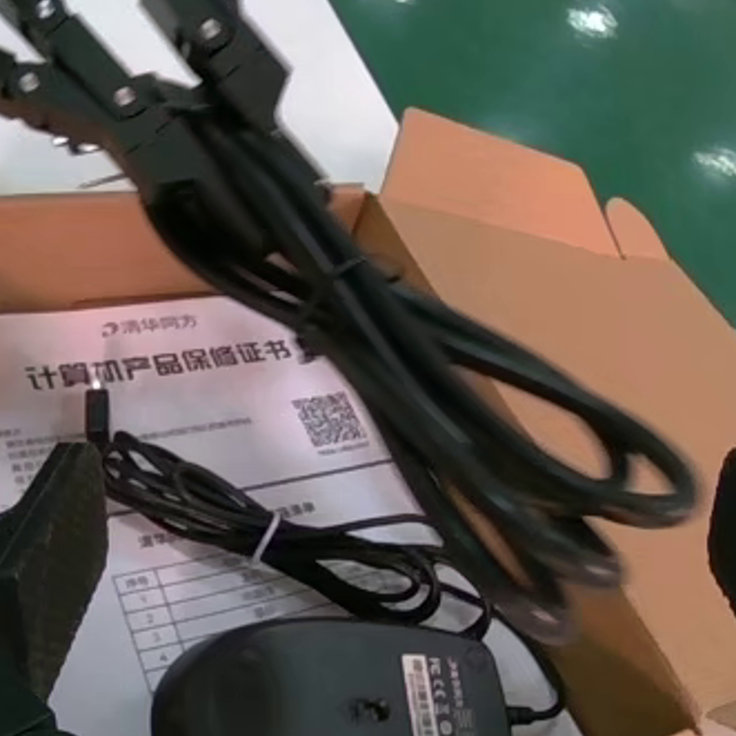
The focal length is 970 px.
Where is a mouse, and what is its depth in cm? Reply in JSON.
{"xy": [327, 719], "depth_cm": 24.7}
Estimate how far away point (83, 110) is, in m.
0.215
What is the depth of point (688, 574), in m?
0.307
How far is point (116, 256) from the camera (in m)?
0.341
